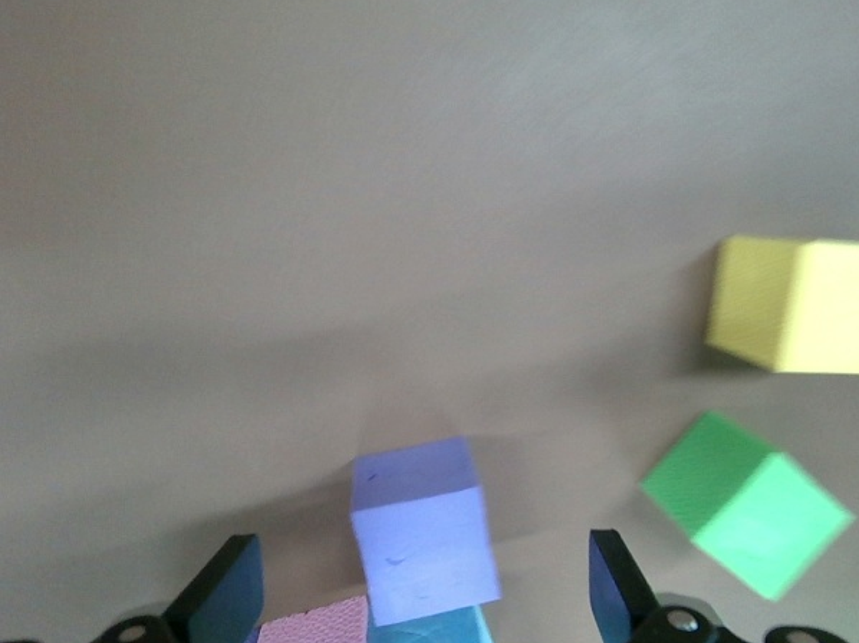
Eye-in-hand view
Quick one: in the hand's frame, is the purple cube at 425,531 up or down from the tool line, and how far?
3 cm down
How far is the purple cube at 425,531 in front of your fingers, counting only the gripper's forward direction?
7 cm
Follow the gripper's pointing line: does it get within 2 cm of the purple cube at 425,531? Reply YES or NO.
NO
